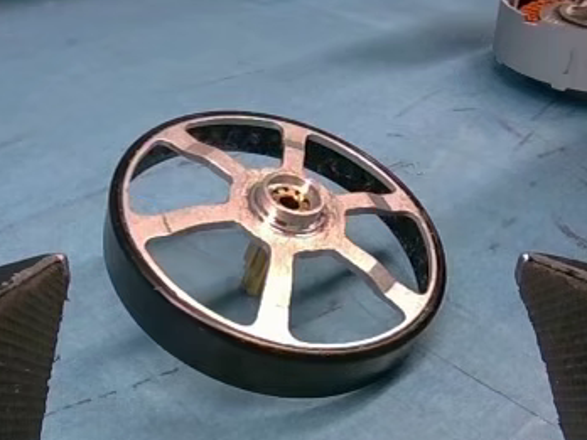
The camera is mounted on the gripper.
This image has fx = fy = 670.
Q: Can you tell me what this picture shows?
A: A spoked metal wheel-like part with a black rim sits tilted on a blue surface between two dark gripper fingers, with part of a grey object holding orange coils in the top right corner.
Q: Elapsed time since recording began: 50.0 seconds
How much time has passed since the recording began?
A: 50.0 seconds
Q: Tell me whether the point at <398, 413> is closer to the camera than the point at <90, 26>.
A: Yes.
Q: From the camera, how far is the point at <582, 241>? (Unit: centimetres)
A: 20.7
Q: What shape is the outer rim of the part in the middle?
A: The outer rim is round, like a ring.
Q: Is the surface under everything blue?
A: Yes, it's blue.
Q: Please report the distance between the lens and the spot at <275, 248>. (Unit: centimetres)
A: 15.2
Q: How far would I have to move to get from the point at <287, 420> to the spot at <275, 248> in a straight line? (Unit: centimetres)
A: 3.8
